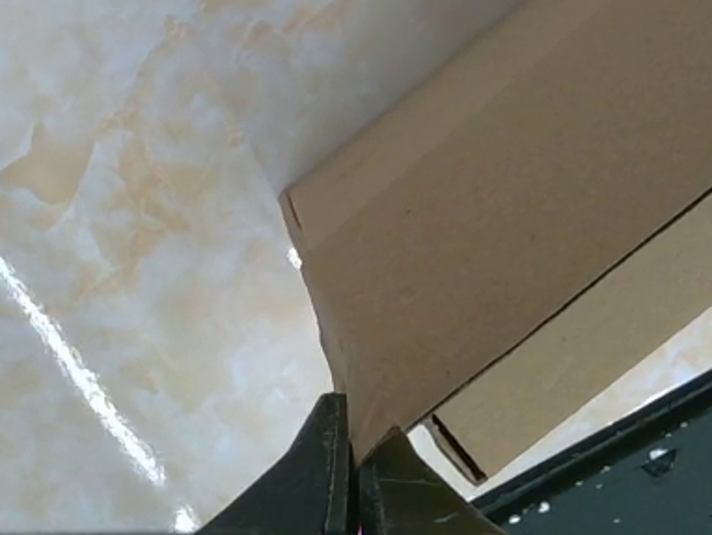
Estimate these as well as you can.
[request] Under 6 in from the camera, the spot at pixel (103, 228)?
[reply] no
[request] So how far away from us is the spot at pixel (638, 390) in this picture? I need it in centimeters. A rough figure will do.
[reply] 37 cm, roughly.
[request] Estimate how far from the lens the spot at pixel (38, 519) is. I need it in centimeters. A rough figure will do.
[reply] 34 cm.
